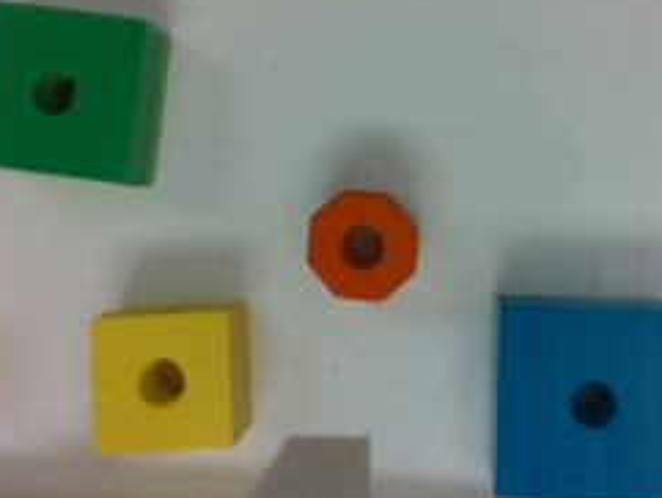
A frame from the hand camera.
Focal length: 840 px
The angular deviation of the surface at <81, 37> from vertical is 88 deg.
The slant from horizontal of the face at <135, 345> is 1 deg.
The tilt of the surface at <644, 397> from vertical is 89 deg.
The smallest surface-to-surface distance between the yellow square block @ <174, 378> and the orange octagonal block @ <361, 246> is 33 mm.
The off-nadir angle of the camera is 7 deg.
